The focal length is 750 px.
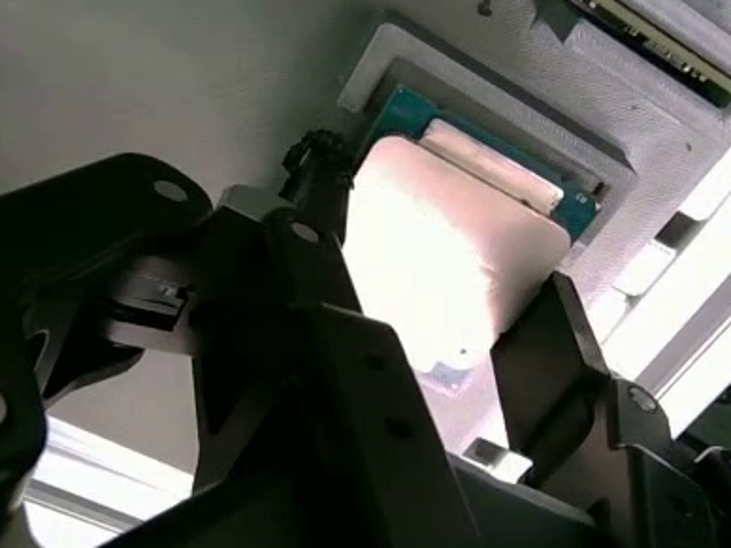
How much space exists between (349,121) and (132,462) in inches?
4.84

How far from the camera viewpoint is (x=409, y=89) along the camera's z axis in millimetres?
135

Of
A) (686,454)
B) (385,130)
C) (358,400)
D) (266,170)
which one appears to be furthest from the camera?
(266,170)

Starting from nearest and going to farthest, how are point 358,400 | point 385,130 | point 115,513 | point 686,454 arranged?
point 358,400
point 686,454
point 385,130
point 115,513

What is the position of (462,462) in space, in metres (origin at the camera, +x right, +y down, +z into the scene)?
(0.012, 0.023, 0.091)

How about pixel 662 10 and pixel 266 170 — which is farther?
pixel 266 170

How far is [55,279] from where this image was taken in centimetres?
8.5

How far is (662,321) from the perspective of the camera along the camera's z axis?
7.17 inches

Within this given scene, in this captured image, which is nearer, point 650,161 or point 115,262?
point 115,262

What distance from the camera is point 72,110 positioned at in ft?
0.509

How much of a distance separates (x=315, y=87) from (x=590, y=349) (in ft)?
0.241

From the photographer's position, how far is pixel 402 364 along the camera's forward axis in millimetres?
92

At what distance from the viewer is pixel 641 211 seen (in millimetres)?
159

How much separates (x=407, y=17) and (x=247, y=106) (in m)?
0.037

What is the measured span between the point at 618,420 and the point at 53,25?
0.415 feet

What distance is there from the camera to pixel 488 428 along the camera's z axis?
0.198 meters

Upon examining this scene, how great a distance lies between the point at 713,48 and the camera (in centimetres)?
11.7

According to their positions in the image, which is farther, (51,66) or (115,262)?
(51,66)

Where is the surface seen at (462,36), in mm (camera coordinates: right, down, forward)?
(19, -45, 143)

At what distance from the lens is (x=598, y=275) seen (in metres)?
0.168

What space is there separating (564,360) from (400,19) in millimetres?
70

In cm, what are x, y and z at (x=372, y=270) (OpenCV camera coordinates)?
(0.1, -0.1, 14.5)

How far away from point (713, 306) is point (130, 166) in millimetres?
140
